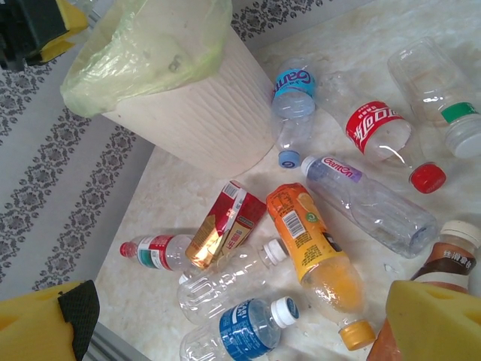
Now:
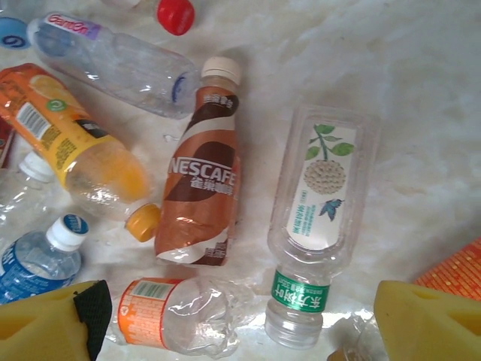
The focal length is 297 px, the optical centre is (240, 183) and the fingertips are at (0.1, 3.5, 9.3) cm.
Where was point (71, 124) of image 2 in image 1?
[319, 234]
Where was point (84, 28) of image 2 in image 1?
[349, 172]
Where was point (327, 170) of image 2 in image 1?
out of view
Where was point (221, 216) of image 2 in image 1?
out of view
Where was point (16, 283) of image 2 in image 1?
[241, 334]
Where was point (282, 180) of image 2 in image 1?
out of view
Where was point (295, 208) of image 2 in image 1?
out of view
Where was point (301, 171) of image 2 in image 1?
out of view
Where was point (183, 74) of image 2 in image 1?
[427, 226]
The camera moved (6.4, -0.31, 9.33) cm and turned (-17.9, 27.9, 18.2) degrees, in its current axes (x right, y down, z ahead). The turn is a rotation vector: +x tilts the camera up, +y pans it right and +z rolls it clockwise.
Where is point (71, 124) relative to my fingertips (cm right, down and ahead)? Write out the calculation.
In image 1: (319, 234)
Lens distortion: small
Corrected for the turn = (319, 234) rotated by (17.9, -27.9, -18.2) degrees = (170, 136)
Parallax in x = 170 - 71 = 99 px
Pixels from centre = 170 - 240 = -70 px
Depth = (focal length * move right - pixels from centre * move ahead) / parallax = (297 * 6.4 - (-70) * 9.33) / 99 = (1900.8 - (-653.1)) / 99 = 2553.9 / 99 = 25.8 cm
Right of the camera ~ -14.9 cm
Down from the camera ~ -5.2 cm
From the fingertips = (right, down, depth) - fingertips = (-14.9, -5.2, 25.8) - (0.1, 3.5, 9.3) = (-15.0, -8.7, 16.5) cm
Would the fingertips close on that exact spot? no
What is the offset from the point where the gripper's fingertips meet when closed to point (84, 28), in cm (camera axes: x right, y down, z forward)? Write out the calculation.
In image 1: (349, 172)
Lens distortion: small
Corrected for the turn = (349, 172) rotated by (17.9, -27.9, -18.2) degrees = (179, 66)
Parallax in x = 179 - 84 = 95 px
Pixels from centre = 179 - 240 = -61 px
Depth = (focal length * move right - pixels from centre * move ahead) / parallax = (297 * 6.4 - (-61) * 9.33) / 95 = (1900.8 - (-569.13)) / 95 = 2469.93 / 95 = 26.0 cm
Right of the camera ~ -13.9 cm
Down from the camera ~ -13.8 cm
From the fingertips = (right, down, depth) - fingertips = (-13.9, -13.8, 26.0) - (0.1, 3.5, 9.3) = (-14.0, -17.3, 16.7) cm
Would the fingertips close on that exact spot? no
